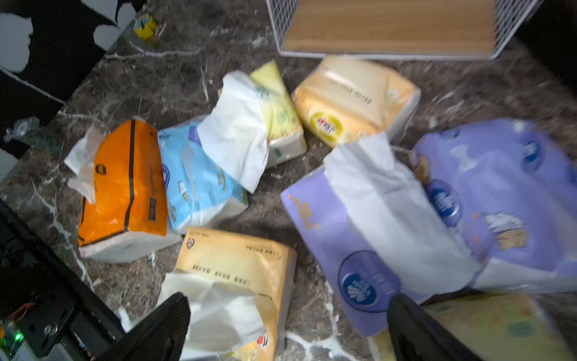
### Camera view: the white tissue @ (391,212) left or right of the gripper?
Right.

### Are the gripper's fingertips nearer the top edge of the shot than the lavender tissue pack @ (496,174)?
No.

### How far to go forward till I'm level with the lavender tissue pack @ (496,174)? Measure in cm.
About 9.4 centimetres.

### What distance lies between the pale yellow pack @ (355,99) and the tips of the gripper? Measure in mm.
About 207 millimetres.

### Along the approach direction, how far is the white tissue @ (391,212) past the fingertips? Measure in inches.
About 2.6 inches.

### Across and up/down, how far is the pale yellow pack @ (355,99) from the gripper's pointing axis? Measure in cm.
7.6 centimetres to the right, then 6.7 centimetres up.

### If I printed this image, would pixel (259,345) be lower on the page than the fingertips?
Yes.

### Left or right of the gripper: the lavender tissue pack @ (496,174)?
Right.

